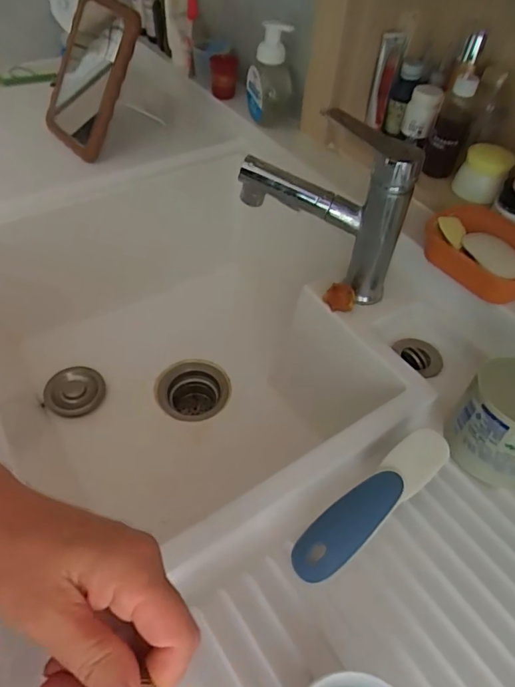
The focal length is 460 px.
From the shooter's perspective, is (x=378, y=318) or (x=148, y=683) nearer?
(x=148, y=683)

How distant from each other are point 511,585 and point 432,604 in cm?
6.8

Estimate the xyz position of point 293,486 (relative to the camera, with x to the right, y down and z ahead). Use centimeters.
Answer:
(3.2, 12.4, 40.4)

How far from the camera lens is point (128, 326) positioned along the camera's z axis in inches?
31.66

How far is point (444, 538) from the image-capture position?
1.281ft

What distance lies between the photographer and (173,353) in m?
0.82

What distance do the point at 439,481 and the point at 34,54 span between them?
1081mm

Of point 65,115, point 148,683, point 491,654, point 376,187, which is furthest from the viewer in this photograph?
point 65,115

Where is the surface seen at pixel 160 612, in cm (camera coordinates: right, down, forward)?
(-4.2, 11.5, 19.9)

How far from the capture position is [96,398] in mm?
681

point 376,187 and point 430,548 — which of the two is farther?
point 376,187

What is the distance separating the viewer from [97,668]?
190mm

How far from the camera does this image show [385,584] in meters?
0.37

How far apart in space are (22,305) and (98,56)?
526 mm

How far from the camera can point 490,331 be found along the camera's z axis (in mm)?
518

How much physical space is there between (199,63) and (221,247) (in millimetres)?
336

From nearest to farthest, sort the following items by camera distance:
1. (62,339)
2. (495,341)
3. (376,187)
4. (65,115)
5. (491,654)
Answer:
(491,654) → (376,187) → (495,341) → (62,339) → (65,115)

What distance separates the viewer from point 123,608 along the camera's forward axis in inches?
7.86

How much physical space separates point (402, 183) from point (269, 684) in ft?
1.40

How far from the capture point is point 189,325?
0.82 m

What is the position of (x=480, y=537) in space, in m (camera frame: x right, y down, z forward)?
(0.189, 0.165, 0.393)

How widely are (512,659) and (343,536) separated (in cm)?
14.5

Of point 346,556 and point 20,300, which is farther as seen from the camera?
point 20,300
